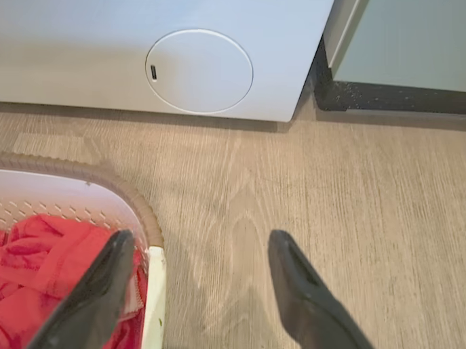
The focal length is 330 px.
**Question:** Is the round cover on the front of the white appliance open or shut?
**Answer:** The round cover is shut.

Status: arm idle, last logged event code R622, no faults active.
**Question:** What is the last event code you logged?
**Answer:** The last event code logged was R622.

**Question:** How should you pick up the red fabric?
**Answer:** Pinch a raised fold of the fabric between your fingers and lift it slowly so it doesn't snag on the rim around it.

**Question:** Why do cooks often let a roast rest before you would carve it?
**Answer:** Resting lets the juices settle back into the meat, so less runs out when it is carved.

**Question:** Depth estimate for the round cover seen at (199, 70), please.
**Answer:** ~339 mm

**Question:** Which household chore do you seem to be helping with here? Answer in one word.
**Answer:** Laundry

